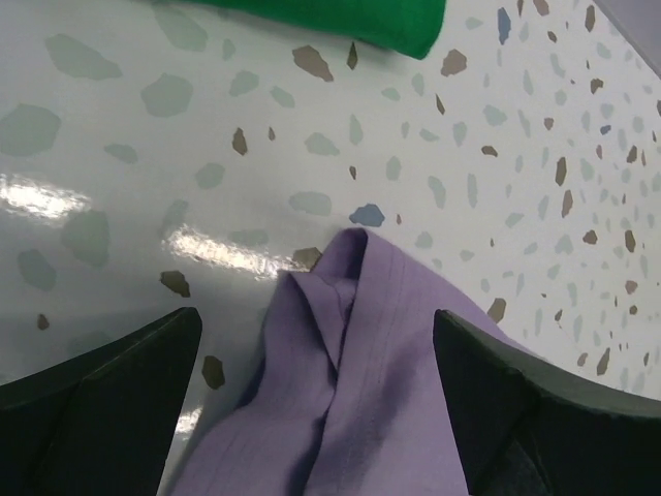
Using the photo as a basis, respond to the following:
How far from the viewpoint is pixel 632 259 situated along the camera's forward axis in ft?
1.085

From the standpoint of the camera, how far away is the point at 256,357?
6.50 inches

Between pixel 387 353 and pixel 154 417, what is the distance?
106 mm

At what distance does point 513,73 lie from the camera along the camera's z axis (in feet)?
0.806

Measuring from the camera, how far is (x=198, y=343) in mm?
147

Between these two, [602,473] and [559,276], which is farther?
[559,276]

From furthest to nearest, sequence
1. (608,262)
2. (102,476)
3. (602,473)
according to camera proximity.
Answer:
(608,262) → (102,476) → (602,473)

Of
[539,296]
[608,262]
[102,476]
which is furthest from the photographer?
[608,262]

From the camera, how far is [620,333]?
32.3cm

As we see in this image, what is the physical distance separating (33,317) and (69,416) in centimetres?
7.0

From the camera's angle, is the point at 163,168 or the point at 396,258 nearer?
the point at 163,168

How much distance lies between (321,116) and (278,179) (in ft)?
0.118

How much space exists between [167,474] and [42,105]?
0.135 meters

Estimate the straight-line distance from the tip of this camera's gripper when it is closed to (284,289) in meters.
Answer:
0.027

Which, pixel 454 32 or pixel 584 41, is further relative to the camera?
pixel 584 41

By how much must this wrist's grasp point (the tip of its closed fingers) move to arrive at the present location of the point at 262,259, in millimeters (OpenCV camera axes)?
(-22, -21, 17)

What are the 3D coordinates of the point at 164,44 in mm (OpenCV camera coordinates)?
(-62, -75, 144)

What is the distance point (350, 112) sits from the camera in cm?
18.6

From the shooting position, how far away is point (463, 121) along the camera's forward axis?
224mm

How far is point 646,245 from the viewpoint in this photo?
0.342 meters

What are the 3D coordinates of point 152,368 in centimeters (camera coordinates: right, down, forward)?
(-5.1, 3.2, 10.9)

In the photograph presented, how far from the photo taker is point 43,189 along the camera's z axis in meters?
0.127

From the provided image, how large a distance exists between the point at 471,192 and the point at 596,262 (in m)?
0.146

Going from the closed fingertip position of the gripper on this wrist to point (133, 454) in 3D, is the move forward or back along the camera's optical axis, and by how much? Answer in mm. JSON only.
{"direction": "back", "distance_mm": 49}

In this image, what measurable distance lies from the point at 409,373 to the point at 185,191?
0.128 meters

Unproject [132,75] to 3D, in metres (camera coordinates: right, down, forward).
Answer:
(-0.071, -0.061, 0.139)

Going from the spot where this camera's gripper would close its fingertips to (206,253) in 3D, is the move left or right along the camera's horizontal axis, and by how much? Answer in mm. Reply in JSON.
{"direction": "left", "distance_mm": 42}
